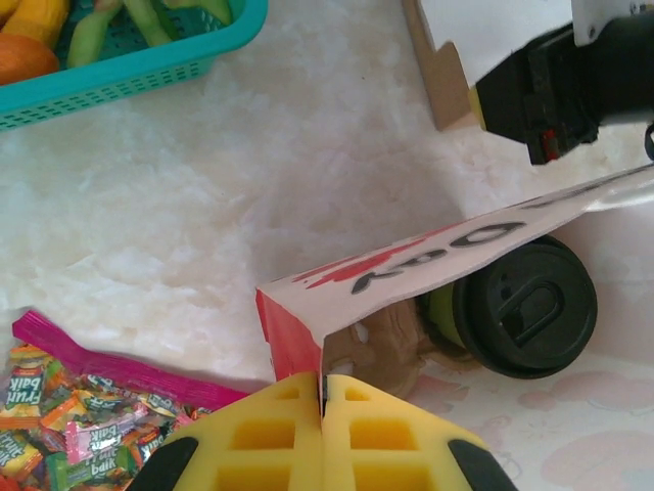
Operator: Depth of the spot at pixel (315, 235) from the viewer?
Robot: 35.1 centimeters
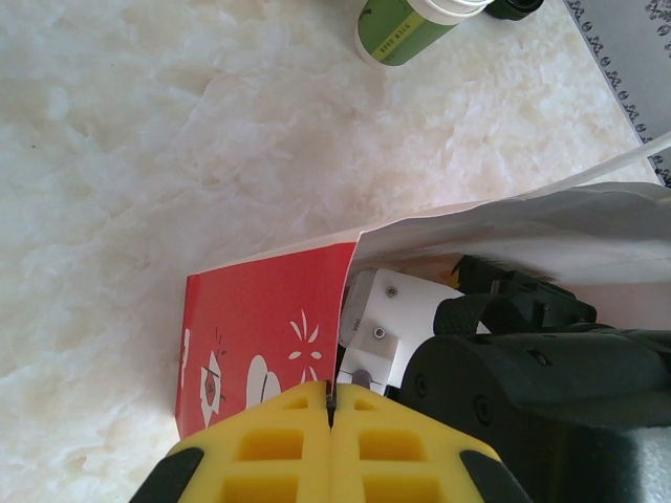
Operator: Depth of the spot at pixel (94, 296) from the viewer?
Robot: 30.1 centimeters
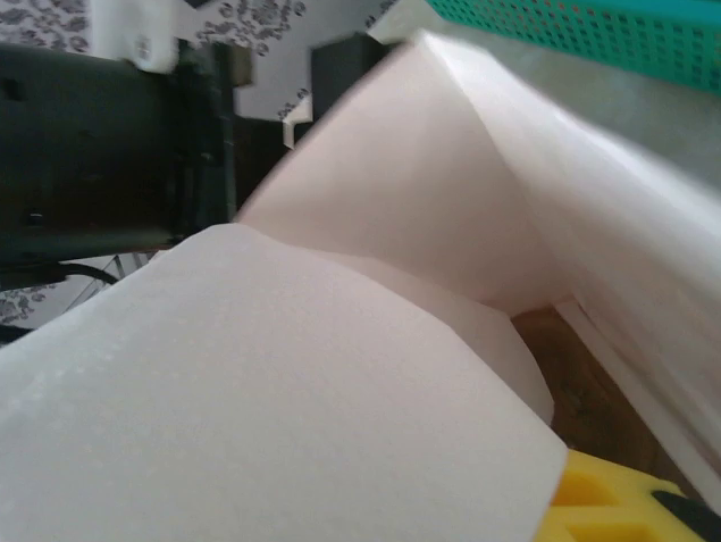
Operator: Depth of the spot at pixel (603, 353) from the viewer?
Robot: 26.7 centimeters
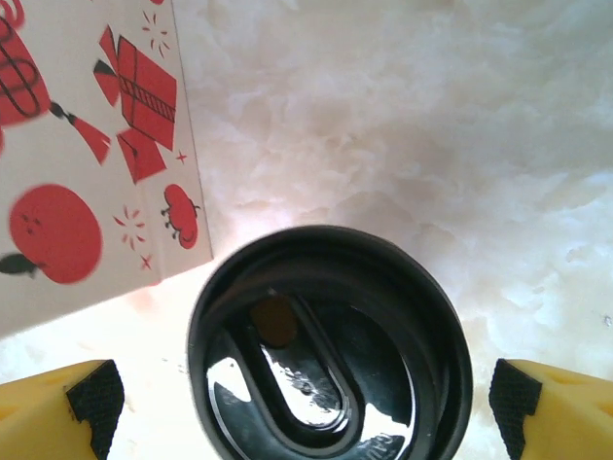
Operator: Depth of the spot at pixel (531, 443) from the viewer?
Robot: 7.8 centimeters
